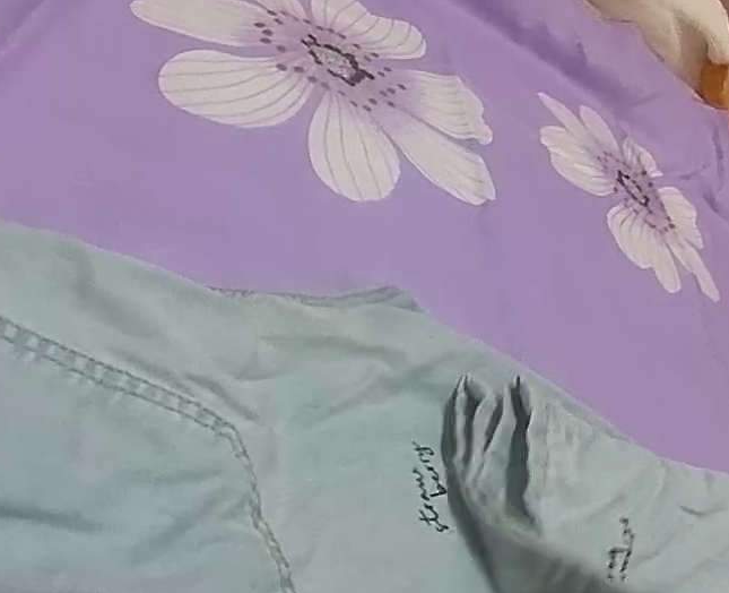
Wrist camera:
Operator: Find the real distance, not the image one, between pixel column 9, row 308 and pixel column 392, row 389. [centimeters]
Robot: Approx. 12.7 centimeters
Operator: Who's closer to the camera, pixel column 428, row 233 or pixel column 18, row 505?
Robot: Pixel column 18, row 505
Operator: depth check: pixel column 392, row 389 beyond pixel column 41, row 473?
Robot: Yes
